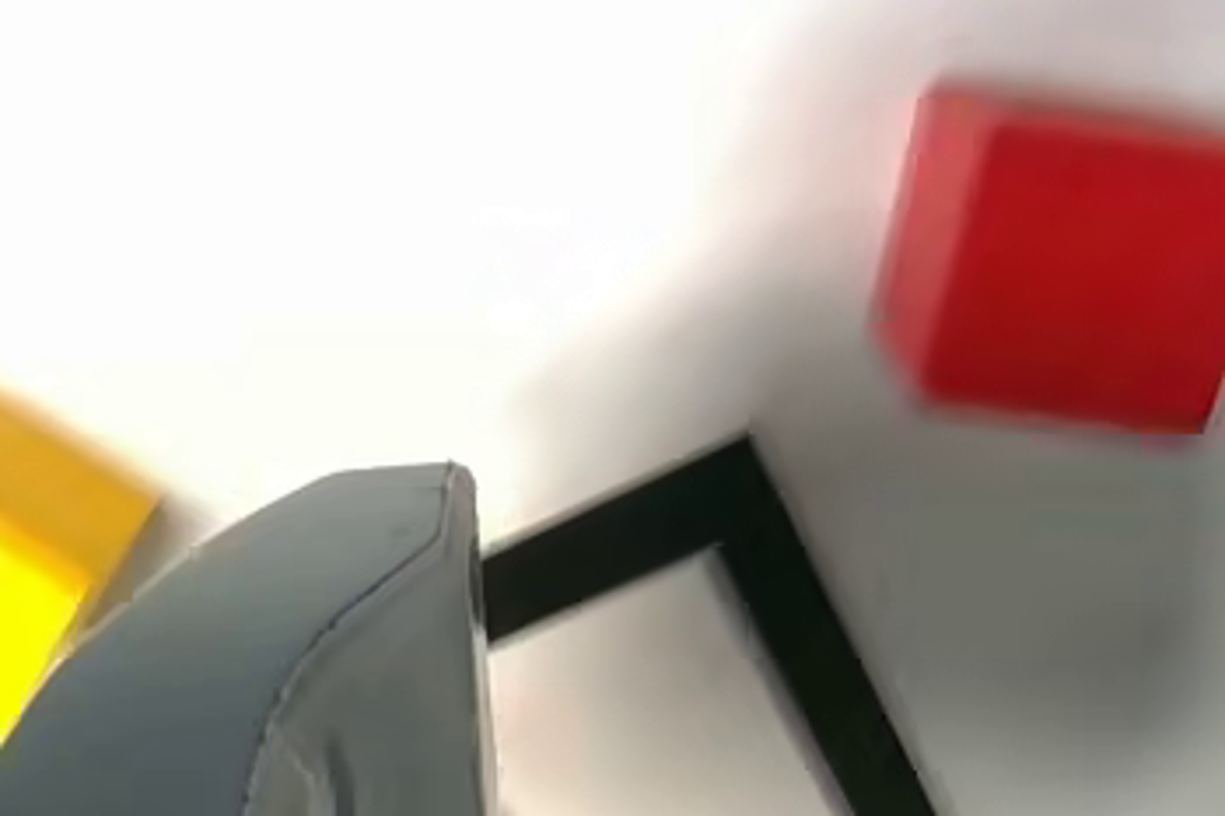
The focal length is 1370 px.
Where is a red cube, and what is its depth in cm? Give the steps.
Position in the image: (1079, 250)
Edge pixels: (1053, 414), (1107, 110)
Size in pixels = √((1107 - 1053)² + (414 - 110)²) = 309 px
Actual size ≈ 4.0 cm
Distance = focal length · actual size / size in pixels = 1370 · 4.0 / 309 = 17.7 cm
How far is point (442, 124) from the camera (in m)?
0.216
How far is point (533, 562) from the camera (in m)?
0.250
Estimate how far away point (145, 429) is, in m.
0.247
